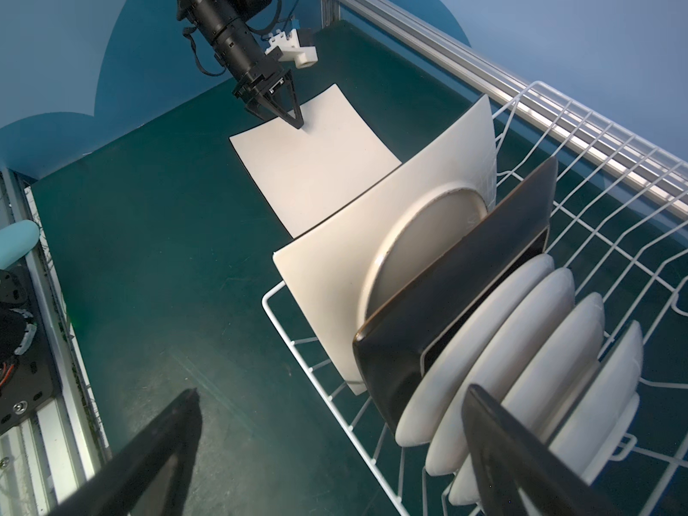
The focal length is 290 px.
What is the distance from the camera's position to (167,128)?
0.51 meters

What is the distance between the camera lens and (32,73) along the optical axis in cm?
40.9

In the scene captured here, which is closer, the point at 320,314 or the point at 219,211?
the point at 320,314

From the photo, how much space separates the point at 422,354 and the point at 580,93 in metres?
0.47

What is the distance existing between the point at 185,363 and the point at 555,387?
14.54 inches

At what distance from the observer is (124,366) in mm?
356

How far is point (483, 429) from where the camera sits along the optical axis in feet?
0.29

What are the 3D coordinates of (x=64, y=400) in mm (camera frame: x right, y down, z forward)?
(-337, 160, 338)

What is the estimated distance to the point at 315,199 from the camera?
1.459ft

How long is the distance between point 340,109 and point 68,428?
57.0cm

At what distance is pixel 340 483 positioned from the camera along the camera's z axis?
31.8 centimetres

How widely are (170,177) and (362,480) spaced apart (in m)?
0.49

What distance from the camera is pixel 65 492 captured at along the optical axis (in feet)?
1.00

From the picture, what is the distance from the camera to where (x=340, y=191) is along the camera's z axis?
1.477 ft

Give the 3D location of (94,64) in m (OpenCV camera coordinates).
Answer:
(-0.437, -0.316, 0.452)

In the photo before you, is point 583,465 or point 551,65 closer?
point 583,465

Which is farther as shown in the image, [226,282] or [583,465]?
[226,282]
